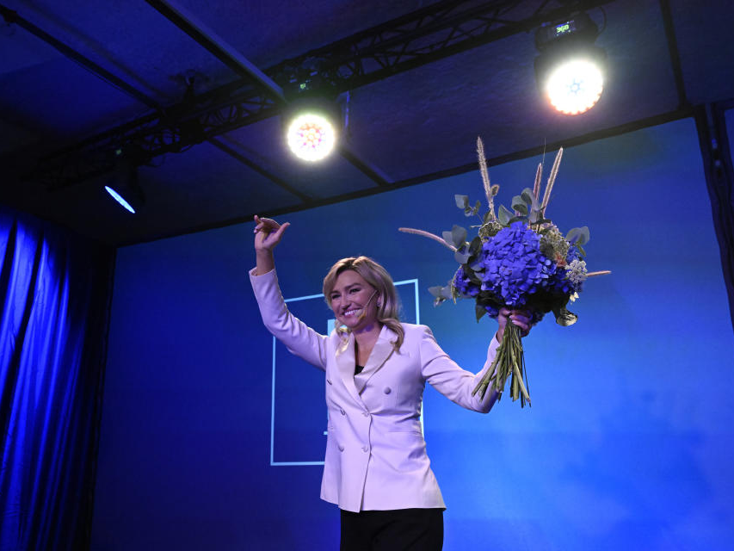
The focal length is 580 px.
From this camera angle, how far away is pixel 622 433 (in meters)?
3.29

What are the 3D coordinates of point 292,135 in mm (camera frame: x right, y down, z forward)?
(-422, -797, 3304)

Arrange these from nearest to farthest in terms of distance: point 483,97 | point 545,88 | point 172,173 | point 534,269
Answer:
point 534,269 → point 545,88 → point 483,97 → point 172,173

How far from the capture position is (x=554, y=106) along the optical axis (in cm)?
288

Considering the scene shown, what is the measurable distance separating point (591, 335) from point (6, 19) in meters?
3.62

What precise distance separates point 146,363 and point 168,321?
414 millimetres

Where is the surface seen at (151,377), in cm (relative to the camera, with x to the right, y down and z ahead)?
(-185, 87, 496)

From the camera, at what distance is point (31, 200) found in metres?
4.77

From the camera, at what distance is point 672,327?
334 centimetres

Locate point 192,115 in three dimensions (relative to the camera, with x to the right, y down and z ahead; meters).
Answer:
(-1.09, -1.00, 3.61)

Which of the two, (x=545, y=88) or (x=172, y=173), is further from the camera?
(x=172, y=173)

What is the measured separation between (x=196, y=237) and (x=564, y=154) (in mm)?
3111

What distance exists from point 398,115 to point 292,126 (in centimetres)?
79

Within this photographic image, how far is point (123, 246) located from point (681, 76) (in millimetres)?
4720

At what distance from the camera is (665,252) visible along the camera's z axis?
3.46 metres

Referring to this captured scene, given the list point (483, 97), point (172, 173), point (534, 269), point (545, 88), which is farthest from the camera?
point (172, 173)

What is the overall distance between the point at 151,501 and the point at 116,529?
41cm

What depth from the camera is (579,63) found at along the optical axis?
270 centimetres

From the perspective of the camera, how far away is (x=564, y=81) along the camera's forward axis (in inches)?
111

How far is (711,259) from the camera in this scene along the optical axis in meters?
3.35

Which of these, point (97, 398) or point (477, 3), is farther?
point (97, 398)

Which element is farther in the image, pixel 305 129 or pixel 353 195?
pixel 353 195

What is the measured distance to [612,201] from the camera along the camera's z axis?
365 cm
